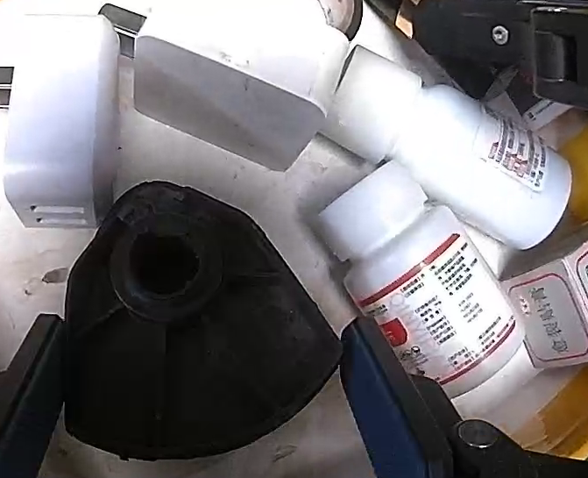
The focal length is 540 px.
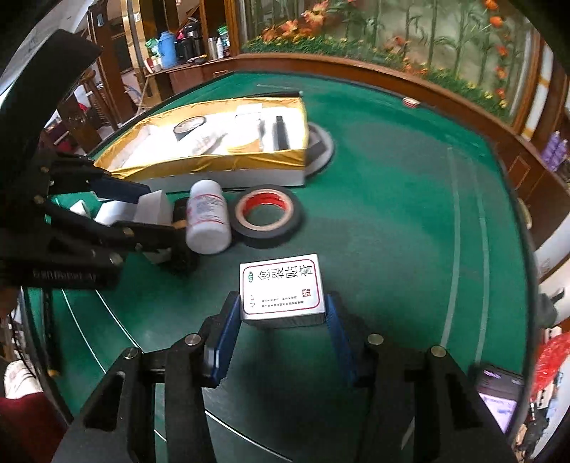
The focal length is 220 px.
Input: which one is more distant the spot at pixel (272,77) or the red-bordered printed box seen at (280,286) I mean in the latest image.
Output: the spot at pixel (272,77)
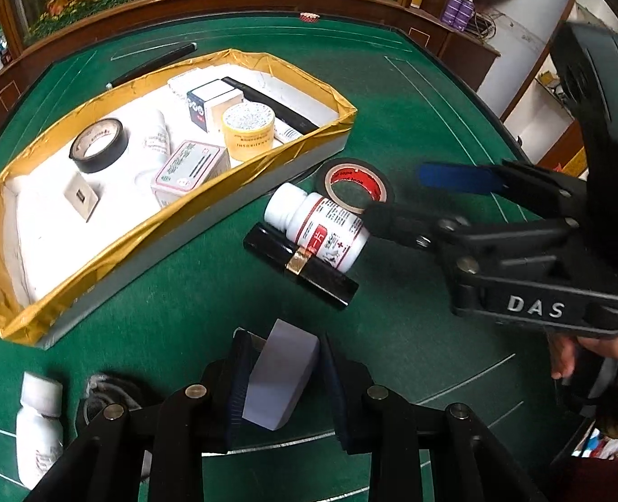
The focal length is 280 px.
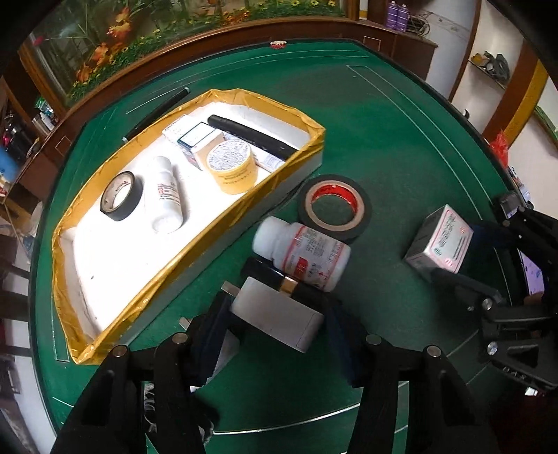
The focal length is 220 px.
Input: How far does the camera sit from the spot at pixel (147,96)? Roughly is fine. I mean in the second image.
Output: 1622 mm
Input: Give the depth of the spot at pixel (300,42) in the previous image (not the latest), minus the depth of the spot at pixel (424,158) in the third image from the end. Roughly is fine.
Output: 100 mm
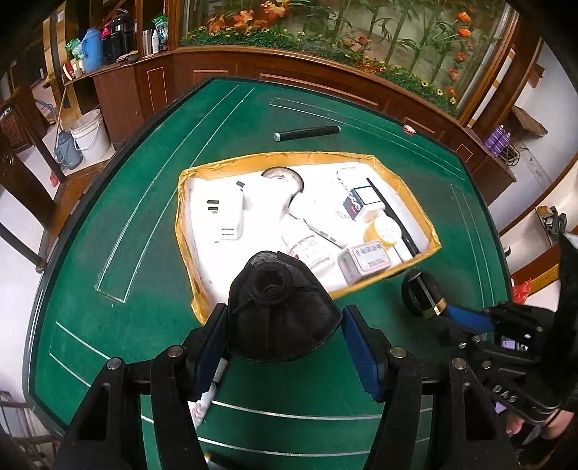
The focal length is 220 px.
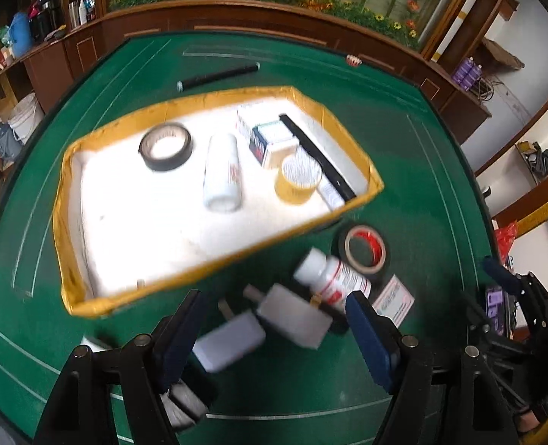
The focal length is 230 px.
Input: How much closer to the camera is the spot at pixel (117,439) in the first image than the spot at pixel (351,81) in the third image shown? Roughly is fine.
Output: 201 mm
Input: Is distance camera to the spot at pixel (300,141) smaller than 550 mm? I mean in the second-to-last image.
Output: yes
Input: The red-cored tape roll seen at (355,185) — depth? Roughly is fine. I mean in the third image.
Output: 217 mm
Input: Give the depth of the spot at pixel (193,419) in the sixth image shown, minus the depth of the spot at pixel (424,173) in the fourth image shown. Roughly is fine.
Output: -71 mm
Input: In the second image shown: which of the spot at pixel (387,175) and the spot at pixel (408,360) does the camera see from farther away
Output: the spot at pixel (387,175)
